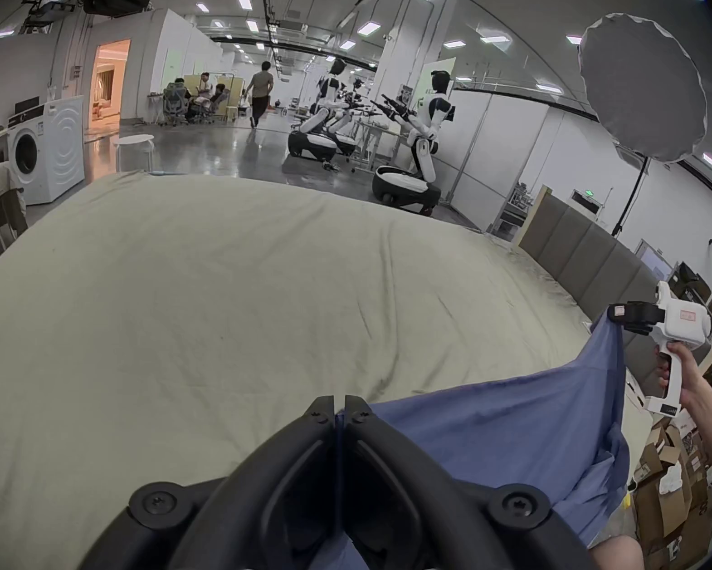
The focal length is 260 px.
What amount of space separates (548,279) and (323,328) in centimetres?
113.8

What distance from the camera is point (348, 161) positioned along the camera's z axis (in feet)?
13.726

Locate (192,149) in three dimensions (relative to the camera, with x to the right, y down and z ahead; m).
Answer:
(-2.369, -2.029, 2.949)

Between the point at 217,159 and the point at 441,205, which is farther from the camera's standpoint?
the point at 441,205

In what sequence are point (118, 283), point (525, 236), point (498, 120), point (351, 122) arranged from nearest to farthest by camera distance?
point (118, 283) → point (525, 236) → point (498, 120) → point (351, 122)

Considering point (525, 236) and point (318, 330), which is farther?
point (525, 236)

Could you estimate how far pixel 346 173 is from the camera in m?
3.389

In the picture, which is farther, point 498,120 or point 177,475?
point 498,120

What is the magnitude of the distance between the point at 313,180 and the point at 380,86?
401.4cm

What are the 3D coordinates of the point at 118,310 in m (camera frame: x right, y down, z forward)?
(-0.340, 0.036, 0.262)

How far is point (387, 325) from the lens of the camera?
1.377ft

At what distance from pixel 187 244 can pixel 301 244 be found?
24.1cm

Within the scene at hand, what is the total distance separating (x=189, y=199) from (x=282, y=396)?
604mm

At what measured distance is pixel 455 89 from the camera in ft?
10.569

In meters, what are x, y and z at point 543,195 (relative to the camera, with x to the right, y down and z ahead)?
(1.009, -0.477, 1.092)

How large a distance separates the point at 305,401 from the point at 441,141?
4467 millimetres

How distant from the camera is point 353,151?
4660 millimetres

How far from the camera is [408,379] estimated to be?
0.342m

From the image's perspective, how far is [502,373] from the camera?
40.8 centimetres

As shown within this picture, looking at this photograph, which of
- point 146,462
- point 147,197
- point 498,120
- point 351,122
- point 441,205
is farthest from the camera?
point 351,122

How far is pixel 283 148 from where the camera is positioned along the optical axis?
392.8cm

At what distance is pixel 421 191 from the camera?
248.4cm

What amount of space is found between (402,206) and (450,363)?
244.6 cm
